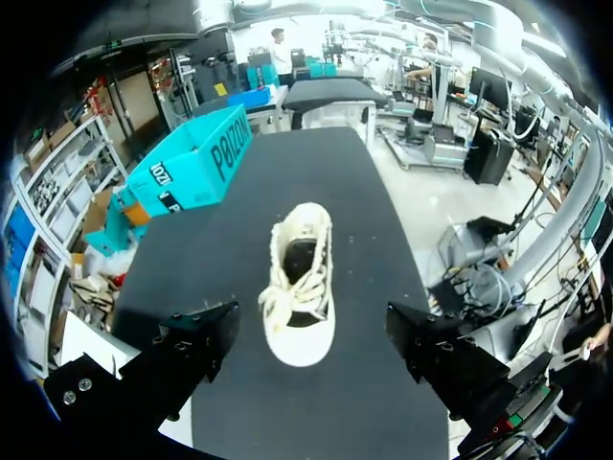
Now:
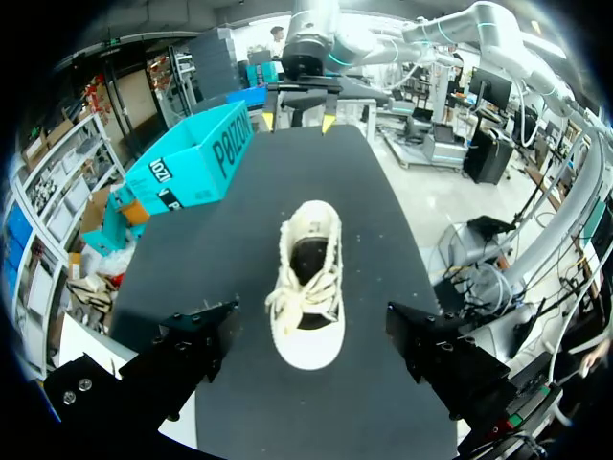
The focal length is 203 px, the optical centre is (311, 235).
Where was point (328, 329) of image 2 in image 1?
[317, 327]
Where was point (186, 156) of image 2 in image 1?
[185, 160]
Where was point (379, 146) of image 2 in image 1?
[380, 147]
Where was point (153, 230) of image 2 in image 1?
[154, 231]
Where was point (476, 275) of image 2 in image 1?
[476, 276]
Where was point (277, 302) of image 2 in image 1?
[267, 300]
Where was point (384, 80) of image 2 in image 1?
[385, 81]
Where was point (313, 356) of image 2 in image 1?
[304, 353]
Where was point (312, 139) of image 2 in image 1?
[310, 142]
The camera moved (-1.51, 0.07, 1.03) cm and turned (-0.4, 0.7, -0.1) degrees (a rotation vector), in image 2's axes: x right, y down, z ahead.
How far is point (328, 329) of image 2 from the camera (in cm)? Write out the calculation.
Match in image 1: (317, 327)
Lens distortion: too large to triangulate
Depth by eye ≈ 21.7 cm
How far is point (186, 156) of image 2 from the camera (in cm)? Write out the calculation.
Match in image 1: (185, 160)
Lens distortion: too large to triangulate
Depth by eye ≈ 34.5 cm
